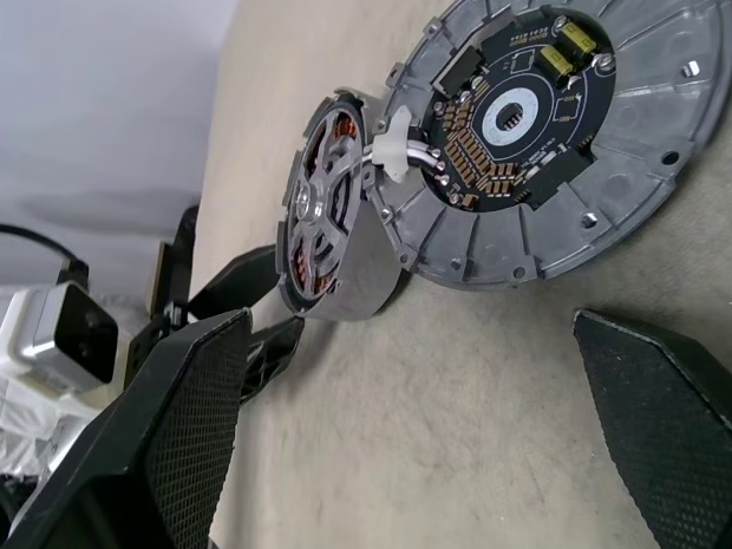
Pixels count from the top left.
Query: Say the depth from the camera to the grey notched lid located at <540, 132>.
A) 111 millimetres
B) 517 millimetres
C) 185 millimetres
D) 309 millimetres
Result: A)
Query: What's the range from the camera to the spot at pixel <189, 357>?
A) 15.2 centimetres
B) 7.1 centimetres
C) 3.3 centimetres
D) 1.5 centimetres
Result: B)
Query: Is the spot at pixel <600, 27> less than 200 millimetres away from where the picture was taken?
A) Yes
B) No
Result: A)
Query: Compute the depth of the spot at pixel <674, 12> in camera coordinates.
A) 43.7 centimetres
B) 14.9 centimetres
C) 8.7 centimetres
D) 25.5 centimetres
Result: C)
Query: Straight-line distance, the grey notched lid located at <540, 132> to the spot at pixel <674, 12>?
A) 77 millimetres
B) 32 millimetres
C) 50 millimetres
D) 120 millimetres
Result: B)
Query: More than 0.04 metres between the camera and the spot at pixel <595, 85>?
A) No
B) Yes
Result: B)
